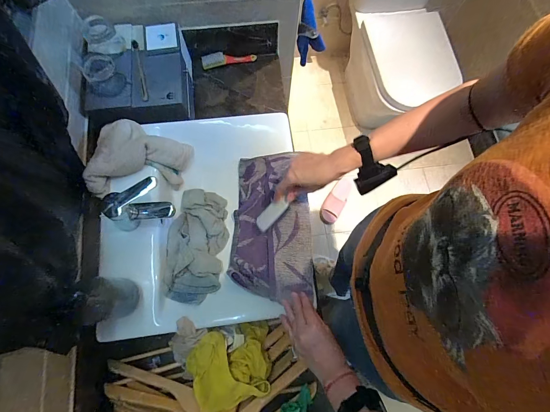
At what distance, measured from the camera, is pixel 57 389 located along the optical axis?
483 mm

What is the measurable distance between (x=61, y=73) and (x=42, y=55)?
0.042m

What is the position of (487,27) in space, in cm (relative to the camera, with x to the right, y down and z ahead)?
(96.1, -80.7, 125.6)

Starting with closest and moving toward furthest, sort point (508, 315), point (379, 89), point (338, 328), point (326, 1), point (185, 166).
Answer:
point (508, 315) → point (338, 328) → point (185, 166) → point (379, 89) → point (326, 1)

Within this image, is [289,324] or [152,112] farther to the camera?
[152,112]

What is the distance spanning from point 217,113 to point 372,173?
49.4 cm

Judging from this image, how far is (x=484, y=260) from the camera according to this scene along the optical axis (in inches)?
7.95

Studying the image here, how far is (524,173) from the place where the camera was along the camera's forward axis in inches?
7.64

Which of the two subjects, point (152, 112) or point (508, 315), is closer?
point (508, 315)

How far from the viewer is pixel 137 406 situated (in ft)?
1.801

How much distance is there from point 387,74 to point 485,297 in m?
1.442

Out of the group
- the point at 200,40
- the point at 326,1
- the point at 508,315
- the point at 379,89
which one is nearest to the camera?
the point at 508,315

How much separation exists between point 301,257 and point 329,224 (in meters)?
0.819

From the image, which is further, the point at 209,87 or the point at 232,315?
the point at 209,87

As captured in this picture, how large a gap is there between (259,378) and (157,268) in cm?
29.4

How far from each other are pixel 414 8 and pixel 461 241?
55.96 inches

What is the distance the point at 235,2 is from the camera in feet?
2.293

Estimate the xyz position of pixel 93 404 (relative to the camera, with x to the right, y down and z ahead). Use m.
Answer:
(-0.356, 0.389, 0.545)

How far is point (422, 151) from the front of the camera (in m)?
0.451

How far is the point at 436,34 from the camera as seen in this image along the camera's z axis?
4.148 feet

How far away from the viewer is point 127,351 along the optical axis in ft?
1.996

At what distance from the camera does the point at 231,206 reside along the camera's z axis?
69.7cm

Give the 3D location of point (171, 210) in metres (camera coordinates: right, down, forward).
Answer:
(-0.200, 0.009, 0.538)
